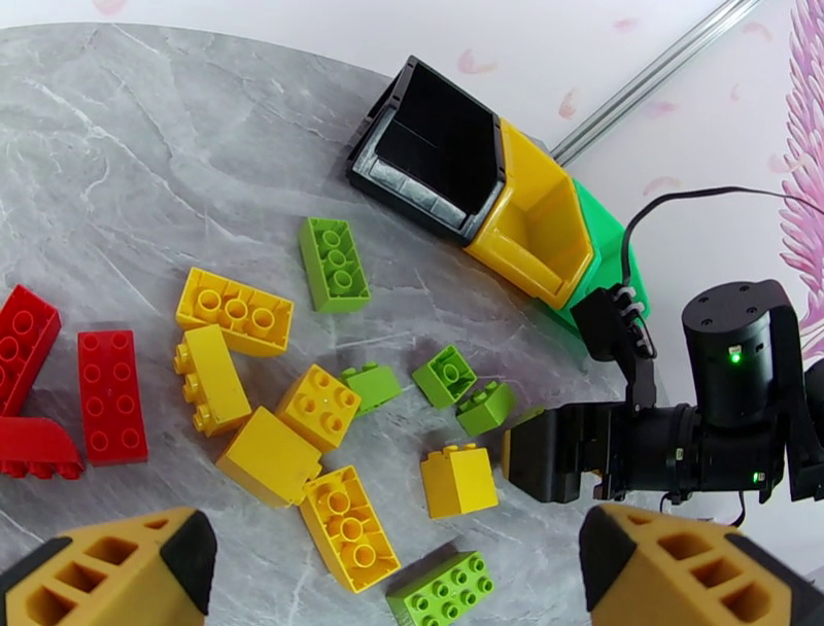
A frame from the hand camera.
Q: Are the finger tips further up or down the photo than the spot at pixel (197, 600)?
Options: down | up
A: up
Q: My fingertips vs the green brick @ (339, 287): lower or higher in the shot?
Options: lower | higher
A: lower
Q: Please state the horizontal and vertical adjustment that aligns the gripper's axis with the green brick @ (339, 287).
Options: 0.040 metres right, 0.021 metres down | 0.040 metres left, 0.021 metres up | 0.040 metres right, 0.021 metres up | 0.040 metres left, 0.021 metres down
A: 0.040 metres left, 0.021 metres down
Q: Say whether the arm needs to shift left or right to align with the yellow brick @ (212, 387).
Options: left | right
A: left
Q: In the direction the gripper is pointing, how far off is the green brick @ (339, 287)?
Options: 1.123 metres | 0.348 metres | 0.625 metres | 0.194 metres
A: 0.194 metres
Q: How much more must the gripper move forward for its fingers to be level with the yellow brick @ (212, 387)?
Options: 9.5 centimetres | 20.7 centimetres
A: 9.5 centimetres
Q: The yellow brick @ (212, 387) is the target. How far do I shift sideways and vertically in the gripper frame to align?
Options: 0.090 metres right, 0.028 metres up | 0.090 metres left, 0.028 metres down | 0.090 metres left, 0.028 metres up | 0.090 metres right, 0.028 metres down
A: 0.090 metres left, 0.028 metres down
